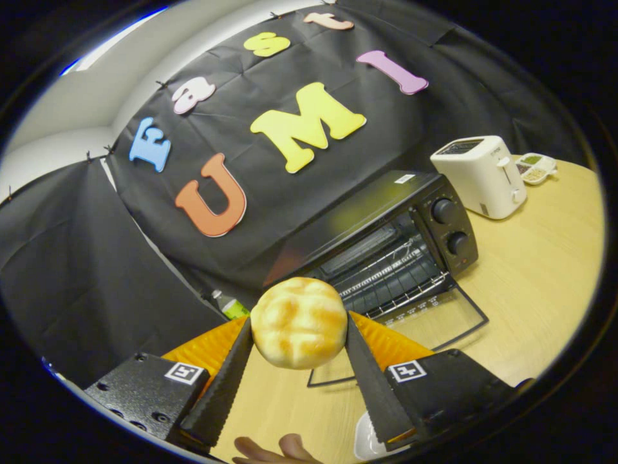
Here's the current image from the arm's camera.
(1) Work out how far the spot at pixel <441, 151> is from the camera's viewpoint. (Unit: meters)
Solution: 0.429
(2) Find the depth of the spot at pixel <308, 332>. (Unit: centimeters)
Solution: 11.0
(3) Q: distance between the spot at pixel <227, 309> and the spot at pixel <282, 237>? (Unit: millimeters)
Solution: 365
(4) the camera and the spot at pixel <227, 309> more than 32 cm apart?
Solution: Yes.
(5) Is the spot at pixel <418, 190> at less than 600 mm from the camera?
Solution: Yes.
